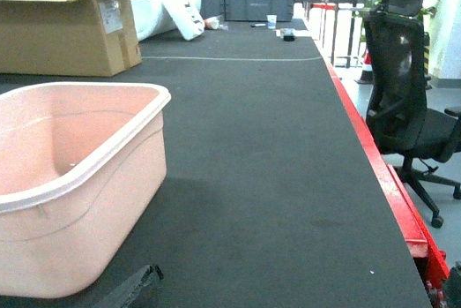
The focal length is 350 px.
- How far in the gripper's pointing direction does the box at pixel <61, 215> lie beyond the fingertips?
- Approx. 17.4 cm
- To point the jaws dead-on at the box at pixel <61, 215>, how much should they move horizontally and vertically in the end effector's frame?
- Left 18.9 cm; down 9.5 cm
